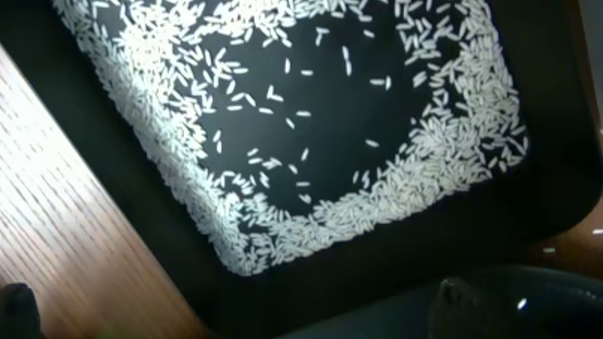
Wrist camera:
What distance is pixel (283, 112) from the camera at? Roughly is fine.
226 mm.
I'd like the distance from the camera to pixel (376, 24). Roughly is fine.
211 mm.
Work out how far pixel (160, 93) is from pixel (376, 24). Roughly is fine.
100 mm.
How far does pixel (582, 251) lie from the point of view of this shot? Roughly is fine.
283 mm.
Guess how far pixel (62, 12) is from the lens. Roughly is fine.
193 mm.
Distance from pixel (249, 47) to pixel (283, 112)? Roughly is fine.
35 mm.
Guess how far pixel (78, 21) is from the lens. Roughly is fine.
195 mm.
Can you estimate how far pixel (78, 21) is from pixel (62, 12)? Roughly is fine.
8 mm.
